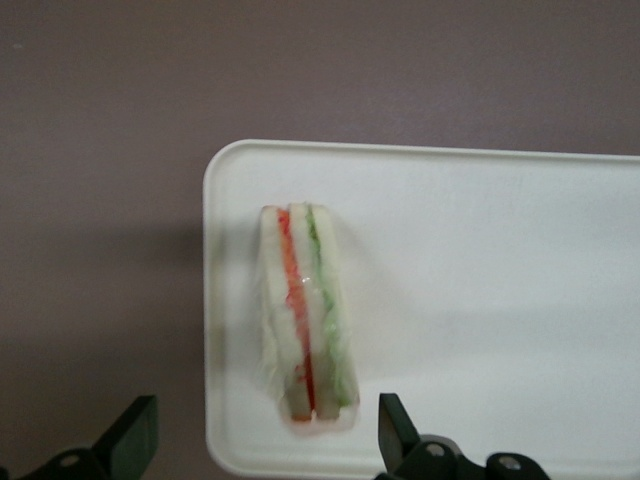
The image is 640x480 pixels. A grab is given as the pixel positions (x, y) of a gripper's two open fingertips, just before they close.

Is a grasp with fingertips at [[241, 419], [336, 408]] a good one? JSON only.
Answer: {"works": false, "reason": "finger_hits_object"}

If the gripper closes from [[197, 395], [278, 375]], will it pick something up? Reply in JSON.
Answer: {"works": false, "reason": "finger_hits_object"}

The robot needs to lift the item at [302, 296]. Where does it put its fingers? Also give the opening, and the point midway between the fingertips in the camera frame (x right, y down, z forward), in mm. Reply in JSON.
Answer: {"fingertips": [[242, 314], [382, 352]], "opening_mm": 89, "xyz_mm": [-6, 54, 238]}

